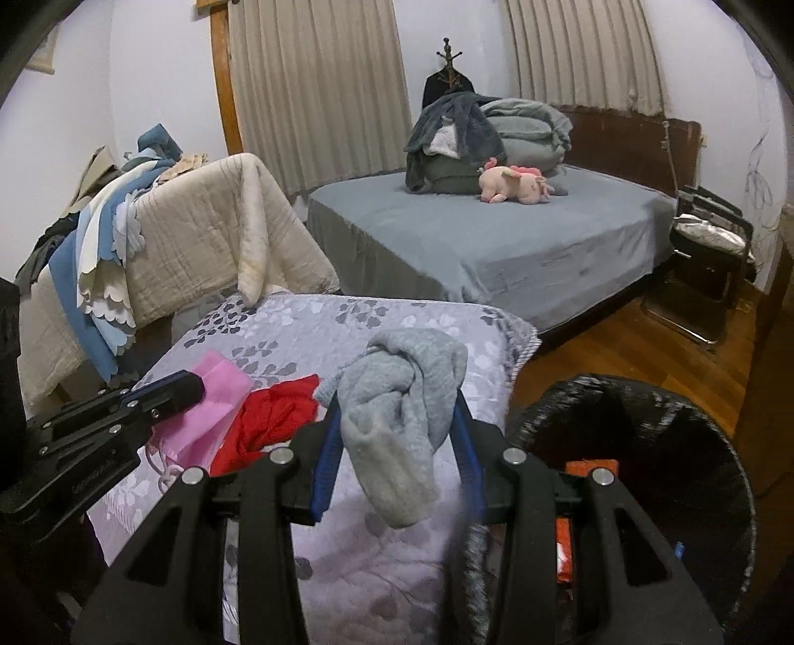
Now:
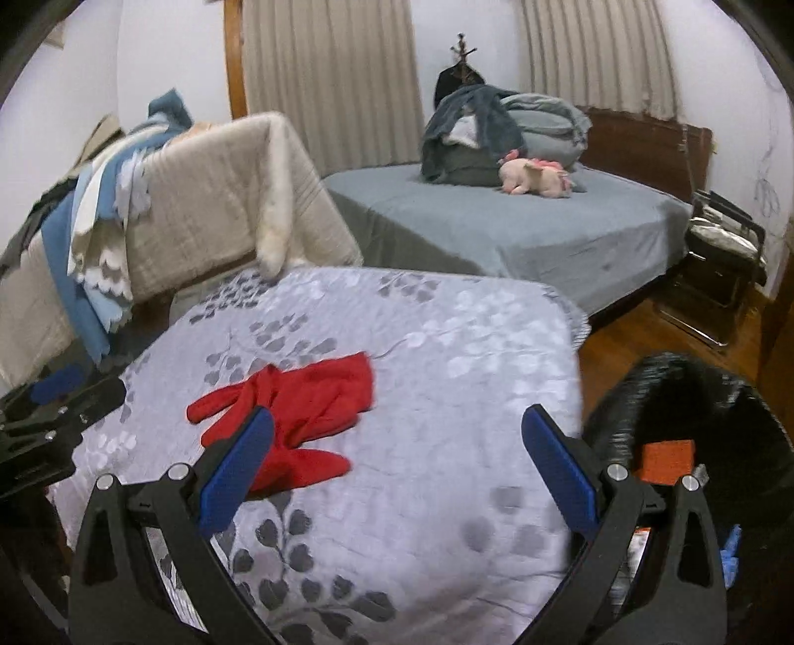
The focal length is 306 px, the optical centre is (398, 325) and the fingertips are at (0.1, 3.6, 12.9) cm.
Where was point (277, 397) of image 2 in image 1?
[245, 412]
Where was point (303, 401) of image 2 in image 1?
[264, 416]
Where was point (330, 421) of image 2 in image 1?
[283, 431]
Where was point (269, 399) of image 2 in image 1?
[240, 414]
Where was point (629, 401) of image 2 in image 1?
[526, 425]
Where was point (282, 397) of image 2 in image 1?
[249, 412]
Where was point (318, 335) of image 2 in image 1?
[284, 359]
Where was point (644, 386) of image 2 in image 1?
[545, 411]
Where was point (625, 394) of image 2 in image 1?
[523, 418]
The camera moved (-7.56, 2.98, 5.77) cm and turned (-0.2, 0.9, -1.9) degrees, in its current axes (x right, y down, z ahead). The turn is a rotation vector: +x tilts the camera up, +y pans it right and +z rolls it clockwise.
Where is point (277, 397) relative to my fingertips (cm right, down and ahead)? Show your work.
Match in image 1: (245, 412)
Lens distortion: too large to triangulate
Depth ≈ 24.2 cm
Right of the camera ≈ -10.4 cm
Down from the camera ≈ 6.2 cm
From the fingertips = (right, down, depth) - fingertips = (-10.4, 6.2, 24.2) - (0.1, 3.6, 12.9) = (-10.5, 2.6, 11.3) cm
Between the fingers? no
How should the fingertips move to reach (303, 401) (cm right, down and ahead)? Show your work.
Match in image 1: (264, 416)
Lens distortion: too large to triangulate
Depth ≈ 24.5 cm
Right of the camera ≈ -8.0 cm
Down from the camera ≈ 6.5 cm
From the fingertips = (right, down, depth) - fingertips = (-8.0, 6.5, 24.5) - (0.1, 3.6, 12.9) = (-8.1, 2.9, 11.6) cm
Between the fingers? no
